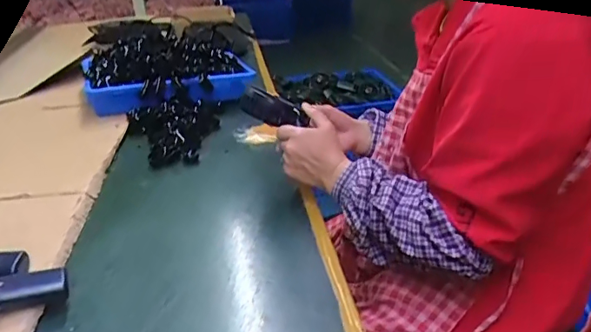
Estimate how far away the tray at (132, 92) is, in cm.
117.4
